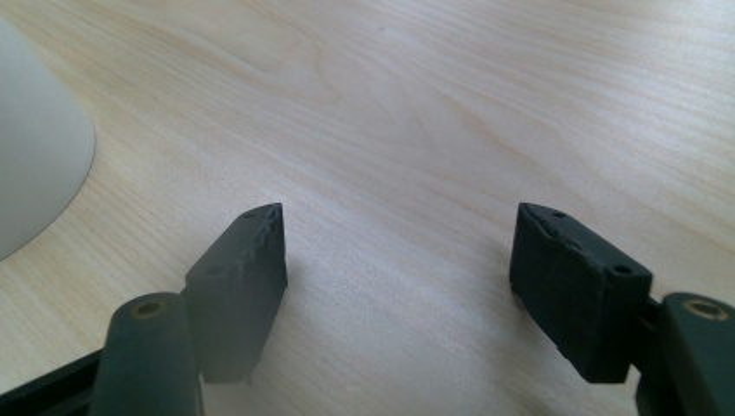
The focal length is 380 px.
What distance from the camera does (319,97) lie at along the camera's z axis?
0.143 m

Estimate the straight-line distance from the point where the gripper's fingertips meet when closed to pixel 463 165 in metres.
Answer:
0.034

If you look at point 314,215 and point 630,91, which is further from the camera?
point 630,91

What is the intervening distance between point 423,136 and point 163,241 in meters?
0.091

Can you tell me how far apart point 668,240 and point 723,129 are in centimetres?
5.6

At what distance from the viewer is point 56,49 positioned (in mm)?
158

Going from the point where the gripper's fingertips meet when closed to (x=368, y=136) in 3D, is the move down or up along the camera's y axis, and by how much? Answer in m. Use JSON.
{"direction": "up", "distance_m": 0.032}

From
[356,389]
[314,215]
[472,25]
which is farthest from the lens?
[472,25]

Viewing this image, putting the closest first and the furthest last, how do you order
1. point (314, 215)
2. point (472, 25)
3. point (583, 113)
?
point (314, 215)
point (583, 113)
point (472, 25)

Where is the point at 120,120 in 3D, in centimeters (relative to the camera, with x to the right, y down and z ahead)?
(-9.1, -3.2, 13.8)

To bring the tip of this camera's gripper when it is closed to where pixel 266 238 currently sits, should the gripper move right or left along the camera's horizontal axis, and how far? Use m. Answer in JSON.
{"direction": "left", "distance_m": 0.030}

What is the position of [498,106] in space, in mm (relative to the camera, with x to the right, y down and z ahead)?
(49, -37, 139)

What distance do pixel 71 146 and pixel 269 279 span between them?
0.091 meters

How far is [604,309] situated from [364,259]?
63 millimetres

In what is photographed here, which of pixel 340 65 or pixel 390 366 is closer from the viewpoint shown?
pixel 390 366

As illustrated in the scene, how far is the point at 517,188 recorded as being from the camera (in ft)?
0.398

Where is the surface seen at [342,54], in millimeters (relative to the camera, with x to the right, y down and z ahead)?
(-10, -63, 155)

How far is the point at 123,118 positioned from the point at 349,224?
9.5cm

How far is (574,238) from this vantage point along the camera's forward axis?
0.071 meters

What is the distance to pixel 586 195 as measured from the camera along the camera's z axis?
120 millimetres

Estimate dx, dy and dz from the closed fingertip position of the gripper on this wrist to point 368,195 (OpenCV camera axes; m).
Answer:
(-0.008, -0.011, 0.008)

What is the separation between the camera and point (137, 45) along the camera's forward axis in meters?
0.159

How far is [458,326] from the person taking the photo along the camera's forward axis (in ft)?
0.328

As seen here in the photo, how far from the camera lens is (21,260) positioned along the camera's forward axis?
0.363ft

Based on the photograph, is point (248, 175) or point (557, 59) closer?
point (248, 175)

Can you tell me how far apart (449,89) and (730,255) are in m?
0.101

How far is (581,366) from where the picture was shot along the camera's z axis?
0.066 metres
